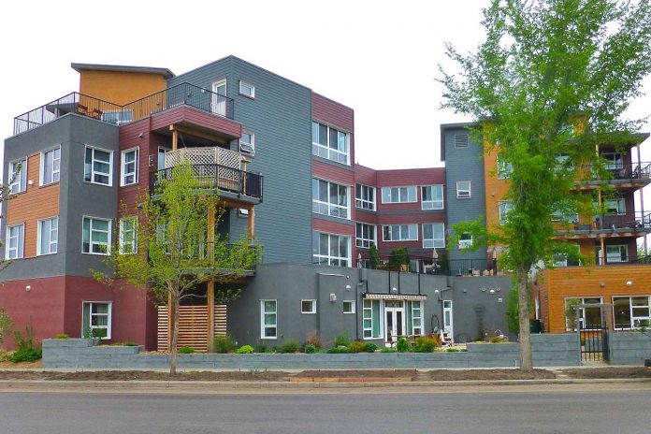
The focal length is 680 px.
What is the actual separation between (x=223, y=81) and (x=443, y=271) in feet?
64.4

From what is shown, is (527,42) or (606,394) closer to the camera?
(606,394)

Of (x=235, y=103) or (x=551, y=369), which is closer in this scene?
(x=551, y=369)

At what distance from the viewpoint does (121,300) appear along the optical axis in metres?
29.0

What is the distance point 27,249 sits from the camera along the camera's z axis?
29.9m

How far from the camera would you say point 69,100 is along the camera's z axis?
31.9 meters

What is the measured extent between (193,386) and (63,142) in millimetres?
14146

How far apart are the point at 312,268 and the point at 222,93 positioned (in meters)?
9.54

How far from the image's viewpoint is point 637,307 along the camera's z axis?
112ft

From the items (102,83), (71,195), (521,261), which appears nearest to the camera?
(521,261)

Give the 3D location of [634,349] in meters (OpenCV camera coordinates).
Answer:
(10.22, 4.37, 22.47)

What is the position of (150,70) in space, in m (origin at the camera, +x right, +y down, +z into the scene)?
(-8.98, -7.50, 34.81)

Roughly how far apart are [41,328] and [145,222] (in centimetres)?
621

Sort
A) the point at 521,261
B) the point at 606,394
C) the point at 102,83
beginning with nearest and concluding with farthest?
the point at 606,394
the point at 521,261
the point at 102,83

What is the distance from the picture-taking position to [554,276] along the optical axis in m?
34.4

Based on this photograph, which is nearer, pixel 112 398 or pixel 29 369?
pixel 112 398

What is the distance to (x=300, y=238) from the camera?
114 ft

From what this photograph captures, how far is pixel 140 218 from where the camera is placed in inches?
1117

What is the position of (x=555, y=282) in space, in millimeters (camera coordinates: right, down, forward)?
(11663, 3349, 34531)

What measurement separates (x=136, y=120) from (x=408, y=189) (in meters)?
25.8

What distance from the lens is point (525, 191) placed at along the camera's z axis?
810 inches

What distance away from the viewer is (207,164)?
27.1m

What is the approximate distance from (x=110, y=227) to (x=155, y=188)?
204 inches
